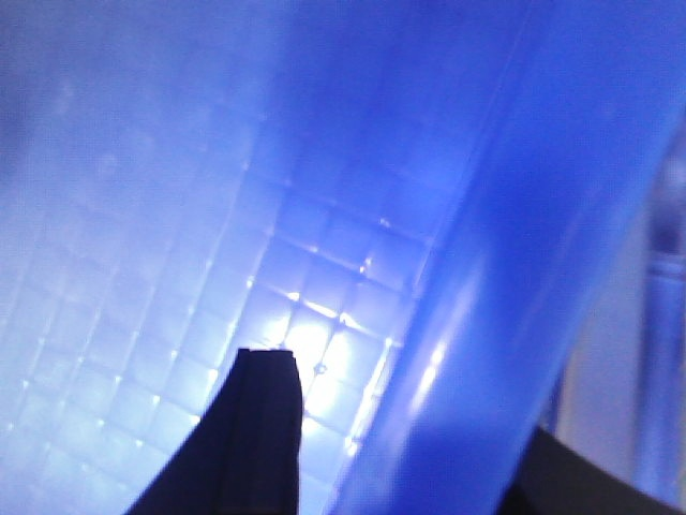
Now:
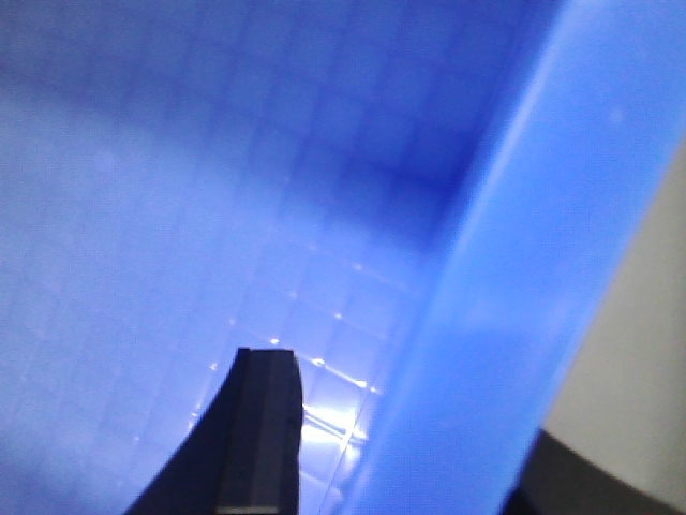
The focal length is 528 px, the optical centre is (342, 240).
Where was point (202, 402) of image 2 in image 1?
[202, 405]
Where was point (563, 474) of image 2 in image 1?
on the gripper
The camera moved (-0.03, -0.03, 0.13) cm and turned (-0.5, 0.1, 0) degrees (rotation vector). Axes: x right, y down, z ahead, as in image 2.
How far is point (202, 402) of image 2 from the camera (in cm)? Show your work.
Same point in image 1: (202, 405)
Lens distortion: small
Corrected for the turn = (202, 405) rotated by (0.5, -0.1, 0) degrees = (201, 400)
Shift in y = 400 - 402 = -2 px, too small to triangulate
Estimated depth ~ 24.2 cm
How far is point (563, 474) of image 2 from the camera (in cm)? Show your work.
Same point in image 1: it moves with the camera, so can't triangulate
Estimated depth ~ 7.4 cm
